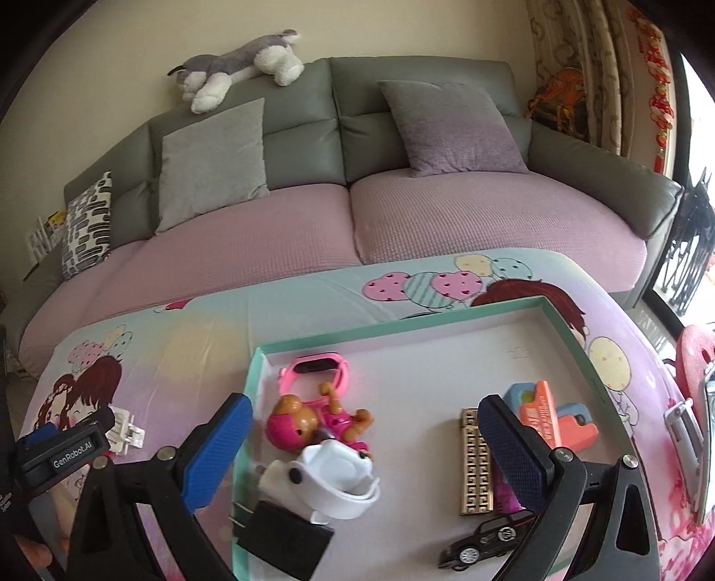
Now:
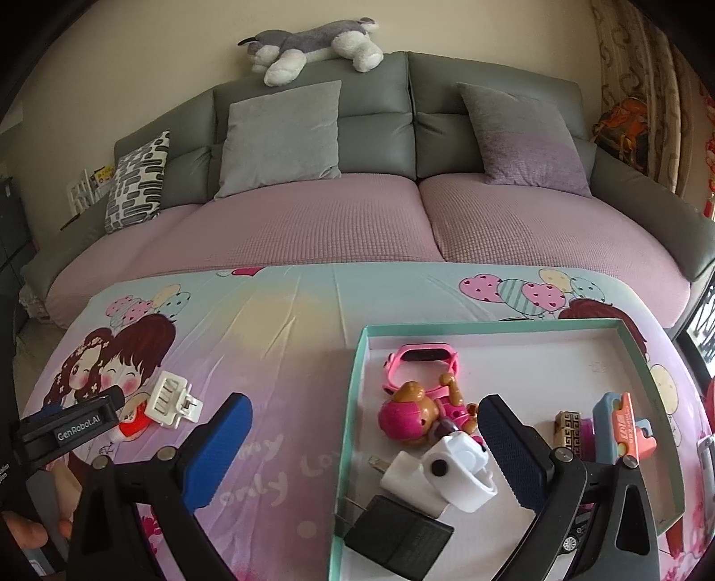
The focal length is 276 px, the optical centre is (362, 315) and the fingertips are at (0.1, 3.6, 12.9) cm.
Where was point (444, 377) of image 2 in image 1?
[323, 387]
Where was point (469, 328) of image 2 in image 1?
[361, 333]
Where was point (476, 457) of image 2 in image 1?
[353, 464]
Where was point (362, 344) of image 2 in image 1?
[256, 363]
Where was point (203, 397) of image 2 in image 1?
[144, 425]
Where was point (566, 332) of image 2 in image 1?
[477, 320]
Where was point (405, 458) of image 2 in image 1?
[276, 467]
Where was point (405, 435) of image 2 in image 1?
[289, 445]
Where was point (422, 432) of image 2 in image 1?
[303, 442]
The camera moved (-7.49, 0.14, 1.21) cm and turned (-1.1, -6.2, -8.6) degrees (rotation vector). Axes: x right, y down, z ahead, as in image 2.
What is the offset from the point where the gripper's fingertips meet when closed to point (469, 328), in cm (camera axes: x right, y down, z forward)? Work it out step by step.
Match in image 1: (361, 333)
Lens distortion: too large to triangulate
Estimated depth: about 23.2 cm
Right of the camera: about 9.5 cm
Down from the camera: about 1.1 cm
From the fingertips = (right, down, depth) - fingertips = (9.5, 1.1, 23.2) - (0.1, 3.6, 12.9) = (9.4, -2.5, 10.3) cm
Between the fingers? no
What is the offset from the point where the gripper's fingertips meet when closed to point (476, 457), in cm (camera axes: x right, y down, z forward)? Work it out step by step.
Match in image 1: (353, 464)
Lens distortion: too large to triangulate
Estimated depth: about 14.8 cm
Right of the camera: about 7.2 cm
Down from the camera: about 9.0 cm
From the fingertips = (right, down, depth) - fingertips = (7.2, 9.0, 14.8) - (0.1, 3.6, 12.9) = (7.1, 5.4, 1.9) cm
Between the fingers? no
